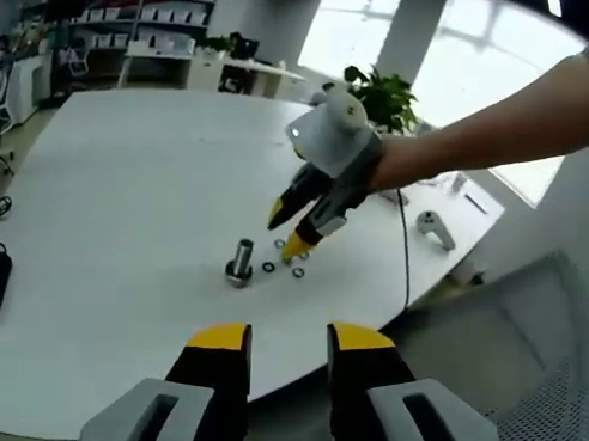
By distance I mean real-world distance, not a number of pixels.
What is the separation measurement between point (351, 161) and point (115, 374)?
1.058 feet

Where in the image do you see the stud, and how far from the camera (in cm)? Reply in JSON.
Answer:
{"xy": [242, 259], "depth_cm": 29.9}

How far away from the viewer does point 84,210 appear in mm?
308

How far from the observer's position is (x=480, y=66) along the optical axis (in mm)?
1748

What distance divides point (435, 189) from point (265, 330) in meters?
0.99

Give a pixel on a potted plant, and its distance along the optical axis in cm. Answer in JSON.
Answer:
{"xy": [377, 96], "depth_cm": 92.7}

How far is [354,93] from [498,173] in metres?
2.01

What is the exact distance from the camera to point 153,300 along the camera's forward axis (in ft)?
0.85

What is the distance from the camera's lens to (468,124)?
0.21 metres

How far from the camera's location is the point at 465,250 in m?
0.63

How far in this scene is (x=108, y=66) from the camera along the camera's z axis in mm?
3268

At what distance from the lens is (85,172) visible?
1.222ft

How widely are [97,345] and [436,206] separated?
3.204 ft

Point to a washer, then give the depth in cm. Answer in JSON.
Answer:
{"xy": [299, 271], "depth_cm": 37.6}

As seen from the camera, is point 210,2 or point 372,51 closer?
point 372,51

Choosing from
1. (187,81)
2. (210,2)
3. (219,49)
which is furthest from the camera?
(210,2)

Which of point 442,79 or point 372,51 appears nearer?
point 442,79

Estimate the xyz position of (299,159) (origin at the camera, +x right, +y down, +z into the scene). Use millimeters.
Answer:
(16, -174, 710)

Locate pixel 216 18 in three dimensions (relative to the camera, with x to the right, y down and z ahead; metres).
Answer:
(-1.571, -4.127, 3.782)

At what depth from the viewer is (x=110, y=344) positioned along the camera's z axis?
19.4cm
